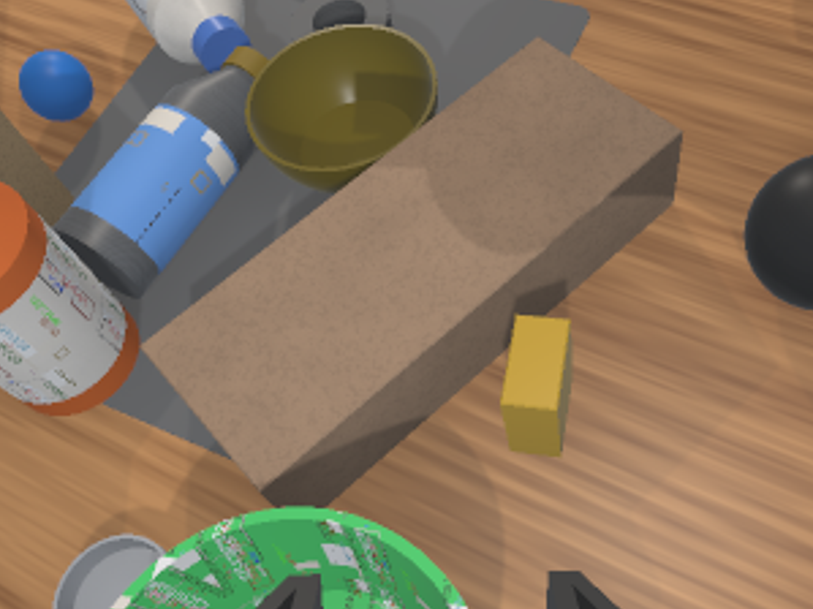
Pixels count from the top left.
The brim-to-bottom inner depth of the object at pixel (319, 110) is 37 millimetres.
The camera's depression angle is 57 degrees.
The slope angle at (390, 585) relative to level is 78 degrees.
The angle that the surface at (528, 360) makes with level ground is 0 degrees.
